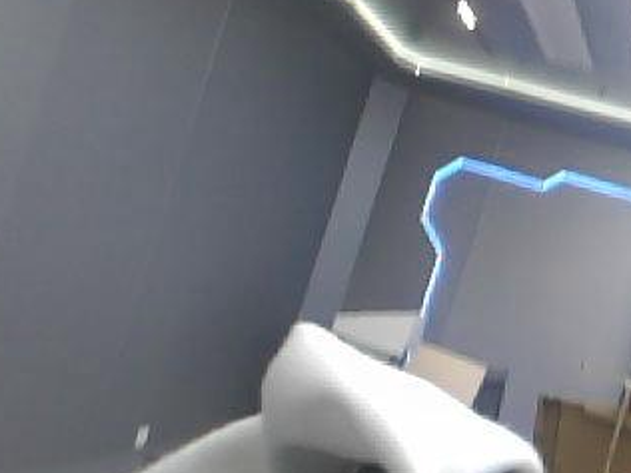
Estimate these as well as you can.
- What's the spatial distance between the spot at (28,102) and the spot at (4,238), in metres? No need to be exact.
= 0.5
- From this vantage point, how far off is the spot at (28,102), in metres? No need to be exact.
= 3.5
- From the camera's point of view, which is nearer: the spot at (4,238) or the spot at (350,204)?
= spot at (4,238)
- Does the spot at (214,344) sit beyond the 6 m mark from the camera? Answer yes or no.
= No
